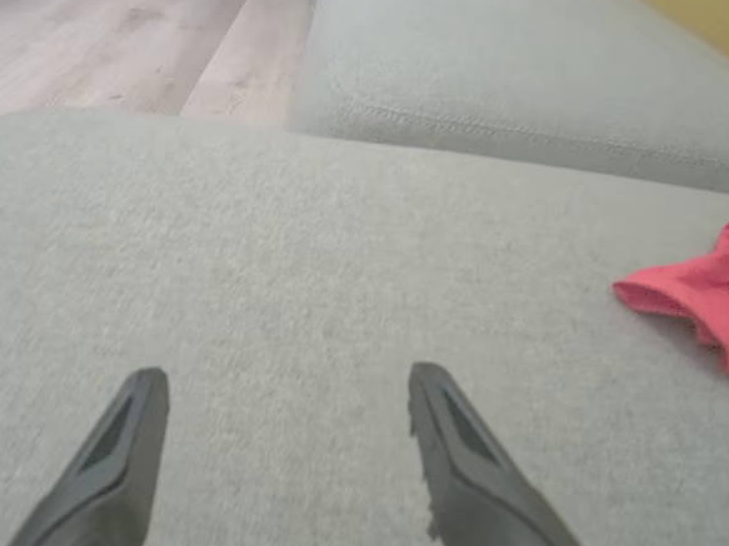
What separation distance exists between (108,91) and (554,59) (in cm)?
102.7

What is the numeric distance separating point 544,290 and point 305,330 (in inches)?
4.32

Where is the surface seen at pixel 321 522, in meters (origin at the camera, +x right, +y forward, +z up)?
(-0.012, 0.165, -0.070)

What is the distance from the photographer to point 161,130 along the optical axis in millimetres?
377

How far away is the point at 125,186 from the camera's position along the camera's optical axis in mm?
300

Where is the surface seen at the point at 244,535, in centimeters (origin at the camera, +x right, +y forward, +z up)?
(-3.2, 15.8, -7.1)

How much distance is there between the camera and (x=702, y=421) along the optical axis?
222 mm

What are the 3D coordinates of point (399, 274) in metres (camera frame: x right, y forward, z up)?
(0.014, 0.267, -0.001)

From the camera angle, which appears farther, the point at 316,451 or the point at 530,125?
the point at 530,125

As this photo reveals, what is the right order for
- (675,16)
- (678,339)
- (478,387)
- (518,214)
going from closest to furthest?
(478,387), (678,339), (518,214), (675,16)

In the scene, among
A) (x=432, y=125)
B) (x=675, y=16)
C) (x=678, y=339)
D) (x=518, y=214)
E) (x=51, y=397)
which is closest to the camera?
(x=51, y=397)

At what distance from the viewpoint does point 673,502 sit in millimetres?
193

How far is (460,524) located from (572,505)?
11.9cm

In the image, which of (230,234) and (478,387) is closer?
(478,387)

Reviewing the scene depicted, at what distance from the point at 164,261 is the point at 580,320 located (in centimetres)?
17.3

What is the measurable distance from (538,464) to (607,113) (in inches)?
19.24

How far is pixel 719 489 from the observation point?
0.656 ft

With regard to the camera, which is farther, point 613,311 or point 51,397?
point 613,311

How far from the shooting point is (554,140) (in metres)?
0.58

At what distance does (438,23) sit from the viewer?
71.5 centimetres

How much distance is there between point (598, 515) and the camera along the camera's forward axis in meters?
0.18

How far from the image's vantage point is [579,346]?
245mm

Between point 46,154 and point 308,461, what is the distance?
248mm
